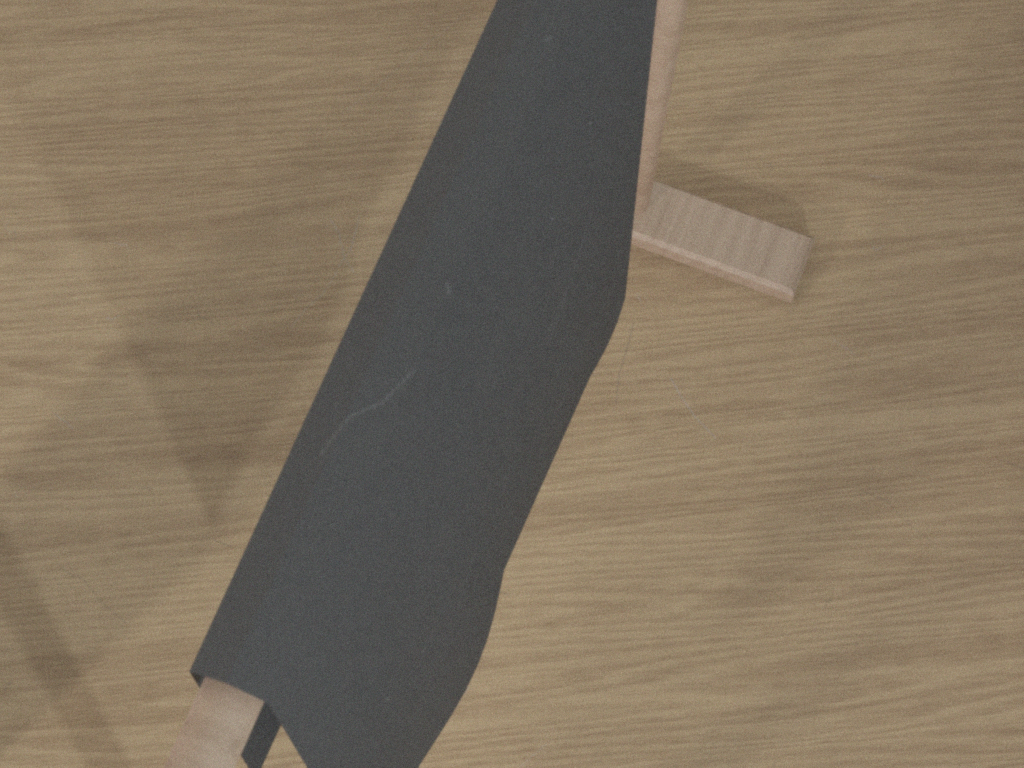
What's the straight distance from the point at (401, 752) over to the point at (213, 306), in centimetres?

About 28.4cm, straight-line.

So how far away from us is the point at (651, 206) in this picture, in centimetres?

Around 85.5cm.

Estimate the distance between the camera and the point at (718, 252). Measure in centimetres.

About 84.8cm from the camera.

The point at (401, 752) and the point at (213, 306): which of them is farther from the lens?

I think the point at (213, 306).

Is it more than 170cm from the camera to the point at (791, 277)? Answer yes or no.

No

